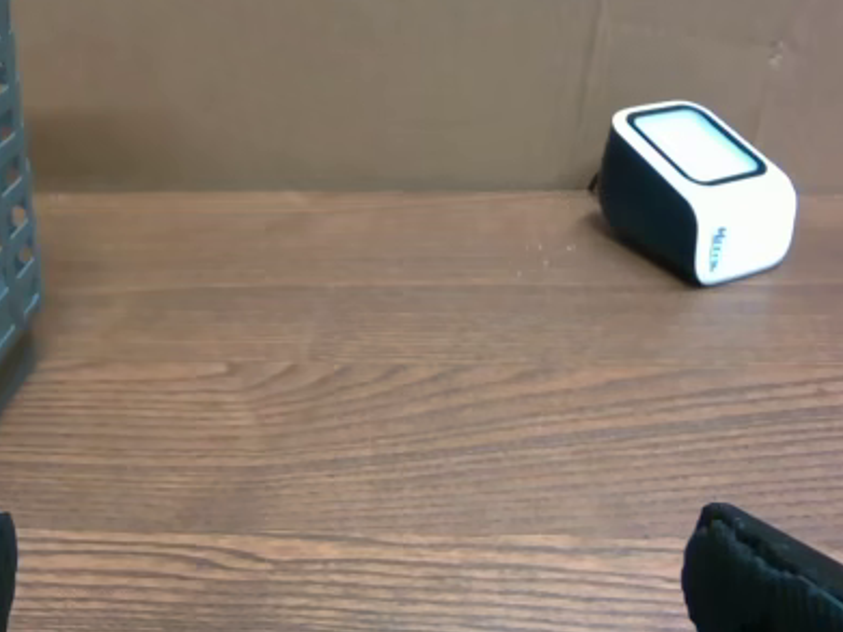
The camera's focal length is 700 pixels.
Question: To lose sight of the scanner as quickly as possible by panning, which way should the camera go, right or left?
Answer: left

Question: If someone accidentally deleted half the image and the scanner vanished, which half went, right or left?
Answer: right

